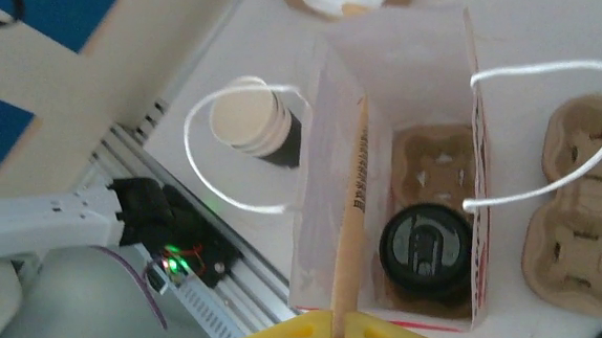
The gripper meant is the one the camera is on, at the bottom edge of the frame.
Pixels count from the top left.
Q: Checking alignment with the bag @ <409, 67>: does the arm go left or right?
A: Right.
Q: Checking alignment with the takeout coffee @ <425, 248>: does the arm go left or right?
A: Right.
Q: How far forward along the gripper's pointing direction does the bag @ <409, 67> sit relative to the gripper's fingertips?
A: Approx. 30.5 centimetres.
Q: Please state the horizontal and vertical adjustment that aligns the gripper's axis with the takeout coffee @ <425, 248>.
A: 7.8 centimetres to the right, 14.6 centimetres down.
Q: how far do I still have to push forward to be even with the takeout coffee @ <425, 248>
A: Approx. 23.4 centimetres.
